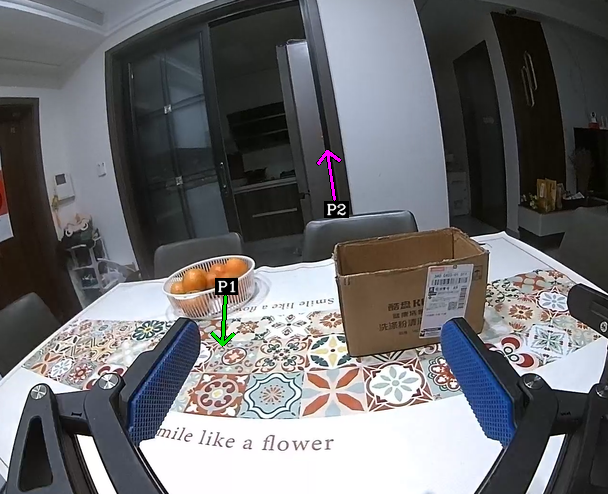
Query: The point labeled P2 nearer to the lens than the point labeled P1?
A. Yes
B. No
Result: B. No
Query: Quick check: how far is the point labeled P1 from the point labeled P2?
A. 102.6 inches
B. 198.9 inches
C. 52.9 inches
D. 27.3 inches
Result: C. 52.9 inches
